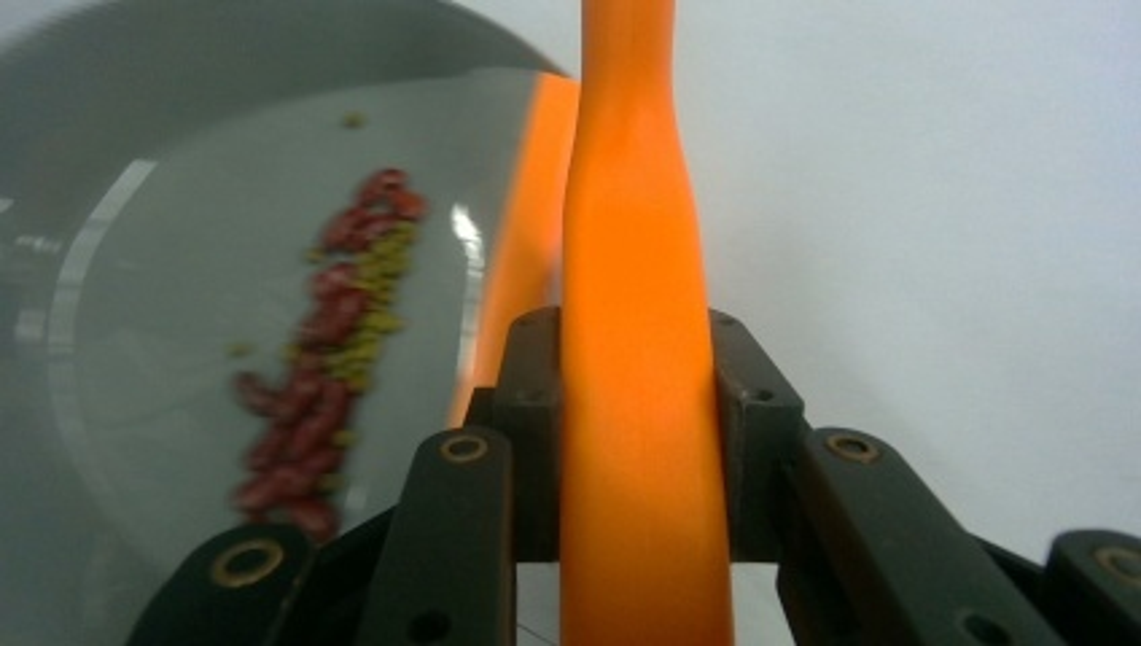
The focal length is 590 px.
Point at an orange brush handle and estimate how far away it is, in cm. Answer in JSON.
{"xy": [644, 555], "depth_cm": 7.3}
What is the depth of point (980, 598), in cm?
4.8
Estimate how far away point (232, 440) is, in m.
0.15
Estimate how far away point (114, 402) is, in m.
0.15
